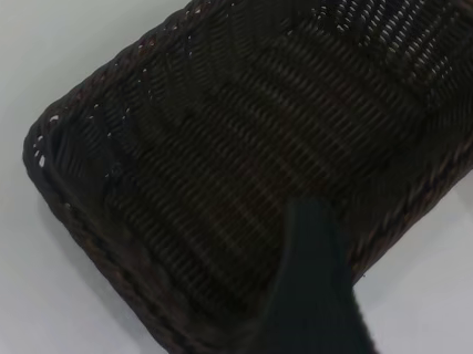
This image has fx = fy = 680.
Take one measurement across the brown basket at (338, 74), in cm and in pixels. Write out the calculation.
Physical size: about 19.9 cm
Edge pixels: (192, 2), (382, 252)
Size in pixels = sqrt((382 - 192)^2 + (252 - 2)^2) = 314 px
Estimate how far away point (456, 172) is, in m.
0.418
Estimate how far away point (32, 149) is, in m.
0.408
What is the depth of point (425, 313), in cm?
47.2
